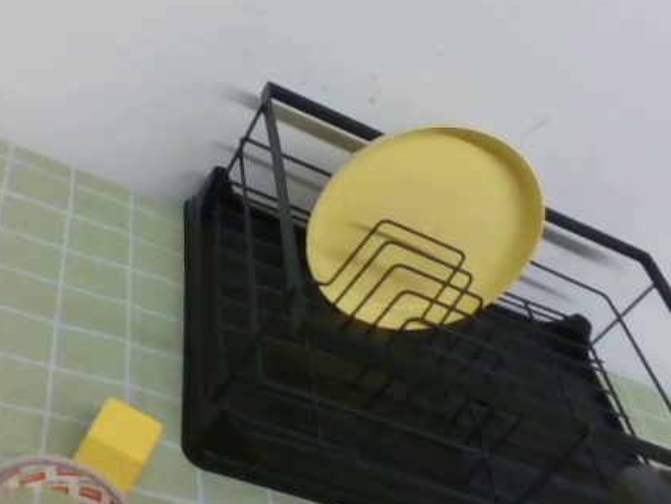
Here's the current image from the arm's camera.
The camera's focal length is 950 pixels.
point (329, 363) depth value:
72cm
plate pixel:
(430, 221)
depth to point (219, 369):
60cm
